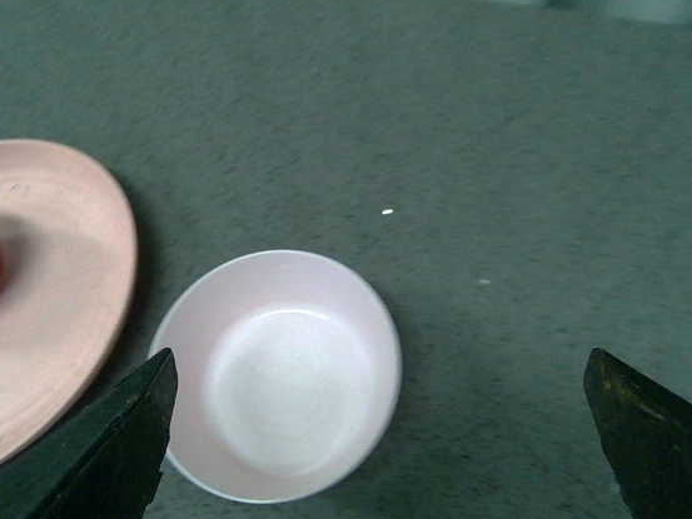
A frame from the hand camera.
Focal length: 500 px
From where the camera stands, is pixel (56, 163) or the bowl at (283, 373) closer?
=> the bowl at (283, 373)
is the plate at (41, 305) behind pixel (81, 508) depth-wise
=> yes
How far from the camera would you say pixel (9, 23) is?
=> about 46.3 centimetres
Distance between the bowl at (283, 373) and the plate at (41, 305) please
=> about 16.3 centimetres
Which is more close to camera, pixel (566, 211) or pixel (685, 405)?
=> pixel (685, 405)
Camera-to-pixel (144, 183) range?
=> about 35.2 centimetres
